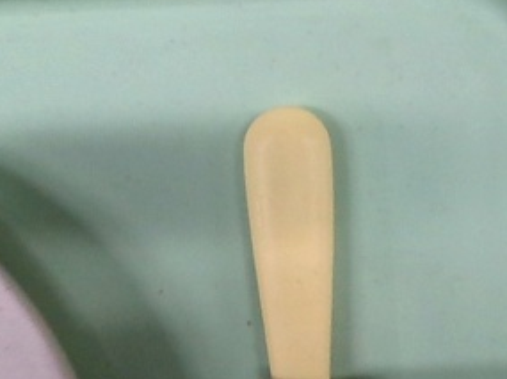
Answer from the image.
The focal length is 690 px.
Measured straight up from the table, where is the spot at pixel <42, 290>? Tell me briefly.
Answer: It's 0 in up.
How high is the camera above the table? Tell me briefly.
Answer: It's 7 in up.
